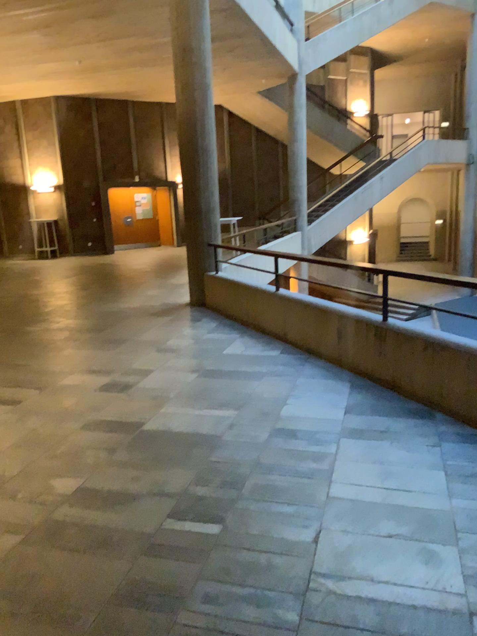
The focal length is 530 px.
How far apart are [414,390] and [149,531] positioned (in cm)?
229

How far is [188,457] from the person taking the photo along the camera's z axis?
10.6 ft

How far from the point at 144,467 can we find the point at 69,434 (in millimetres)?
771

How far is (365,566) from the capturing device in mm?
2215

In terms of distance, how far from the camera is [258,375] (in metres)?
4.71

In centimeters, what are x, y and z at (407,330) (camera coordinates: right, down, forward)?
(129, 15, 400)

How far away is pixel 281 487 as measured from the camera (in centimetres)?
286

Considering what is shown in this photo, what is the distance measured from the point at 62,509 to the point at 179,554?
0.75m

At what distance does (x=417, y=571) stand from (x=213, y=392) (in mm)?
2389

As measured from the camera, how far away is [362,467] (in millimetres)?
3012

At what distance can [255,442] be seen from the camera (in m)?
3.40

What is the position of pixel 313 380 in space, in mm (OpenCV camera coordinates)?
(645, 590, 4504)

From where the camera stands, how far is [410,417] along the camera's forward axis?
12.0 ft

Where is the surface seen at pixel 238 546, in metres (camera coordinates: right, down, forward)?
(0.00, 1.06, 2.38)

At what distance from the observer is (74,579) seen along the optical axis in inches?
87.4

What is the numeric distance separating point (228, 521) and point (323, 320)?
273cm

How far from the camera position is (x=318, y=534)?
8.00 feet

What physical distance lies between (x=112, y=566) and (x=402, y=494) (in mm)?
1470
